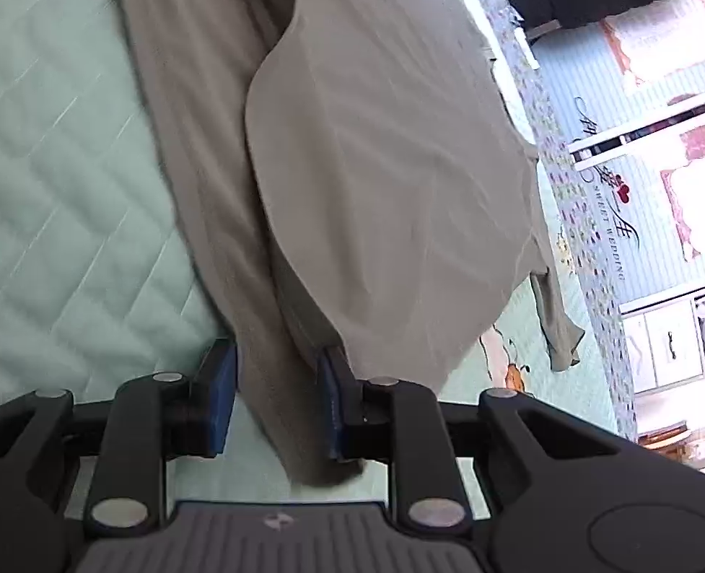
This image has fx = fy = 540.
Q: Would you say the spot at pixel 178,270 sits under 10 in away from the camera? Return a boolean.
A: true
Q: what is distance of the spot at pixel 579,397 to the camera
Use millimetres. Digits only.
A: 656
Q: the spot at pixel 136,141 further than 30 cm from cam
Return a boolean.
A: false
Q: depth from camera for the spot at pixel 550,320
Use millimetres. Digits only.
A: 550
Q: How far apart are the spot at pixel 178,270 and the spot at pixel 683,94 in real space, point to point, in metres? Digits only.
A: 2.61
